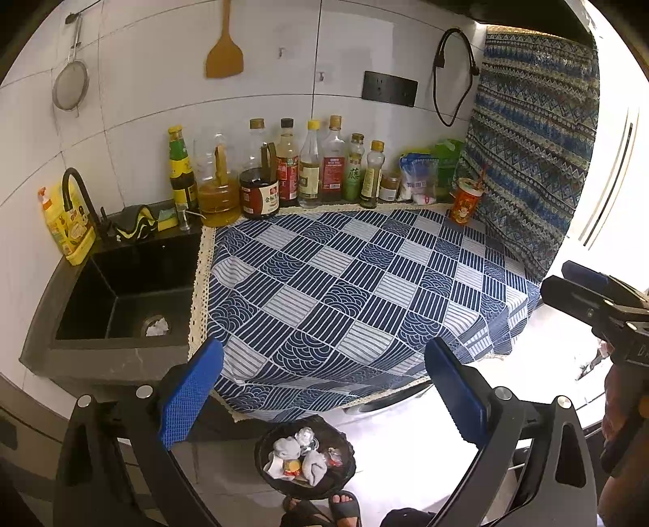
<question>Distance of the bench located at (365, 283) from the lens?</question>
<answer>~497 mm</answer>
<question>What is the distance between the camera and the white wad located at (157, 326)?</question>
<answer>~573 mm</answer>
<question>Is the spot at pixel (410, 141) farther from the camera than the spot at pixel (520, 311)?</question>
<answer>Yes</answer>
<question>what depth is the spot at pixel (145, 217) at</question>
<answer>~548 mm</answer>
<question>What distance is the spot at pixel (354, 399) from the camera at?</question>
<answer>~587 mm</answer>
<question>Estimate depth: the spot at pixel (349, 379).</question>
<answer>~446 mm</answer>
<question>Need depth of the spot at pixel (342, 353) from the camera.</question>
<answer>~383 mm</answer>
<question>depth of the spot at pixel (480, 157)</question>
<answer>~661 mm</answer>
